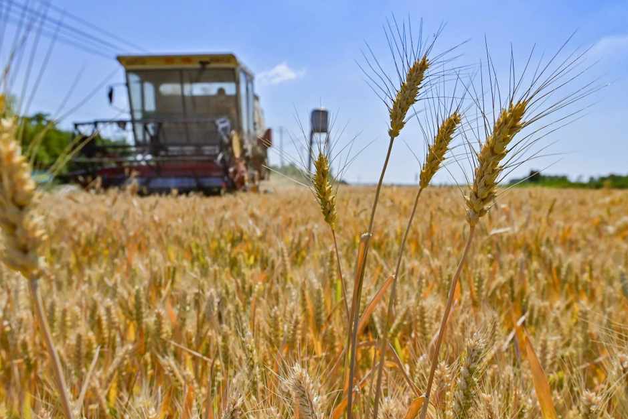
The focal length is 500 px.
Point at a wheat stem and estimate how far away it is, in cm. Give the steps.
Pixel: (341, 279)
Edges: (333, 228), (349, 326)
Apparent size = √((349 - 333)² + (326 - 228)²) = 99 px
True size ≈ 10.6 cm
Depth = focal length × true size / apparent size = 500 × 10.6 / 99 = 53.5 cm
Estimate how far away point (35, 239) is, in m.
0.348
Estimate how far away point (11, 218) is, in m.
0.341
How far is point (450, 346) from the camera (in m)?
0.769
